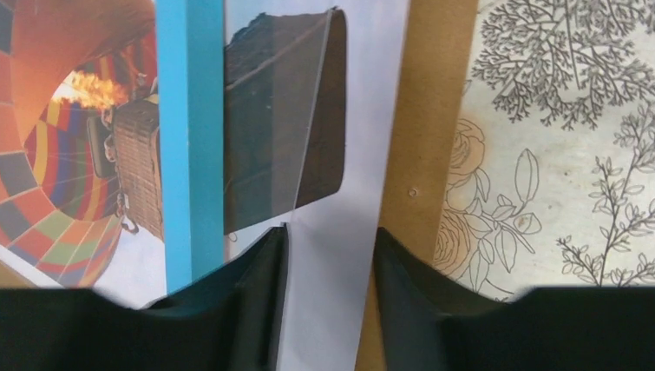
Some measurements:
Prompt: When you look at this picture and think about how far things are from the camera, which would you say is nearer, the surface at 99,166 or the surface at 212,157?
[a] the surface at 99,166 [b] the surface at 212,157
Response: b

Prompt: What is the distance between the camera and the surface at 270,136?
[a] 48.4 centimeters [b] 16.8 centimeters [c] 28.5 centimeters
Response: b

Prompt: What's the spatial distance between the surface at 256,96 and the surface at 401,279?
[a] 11.0 centimeters [b] 18.5 centimeters [c] 31.1 centimeters [d] 52.4 centimeters
Response: a

Prompt: What's the range from the camera to the surface at 298,255?
[a] 17.8 centimeters [b] 35.2 centimeters [c] 25.0 centimeters
Response: a

Prompt: Quick one: depth of the surface at 257,297?
[a] 8.7 centimeters [b] 18.9 centimeters
Response: a

Prompt: Which sits in front relative to the camera, the surface at 401,279 or the surface at 256,96?
[a] the surface at 401,279 [b] the surface at 256,96
Response: a

Prompt: Q: distance between the surface at 298,255 and the surface at 257,297?
[a] 4.6 centimeters [b] 9.1 centimeters
Response: b

Prompt: I need the actual distance from the surface at 99,166 to the surface at 212,157, not the on-screen one.
[a] 22.6 centimeters [b] 11.2 centimeters
Response: b

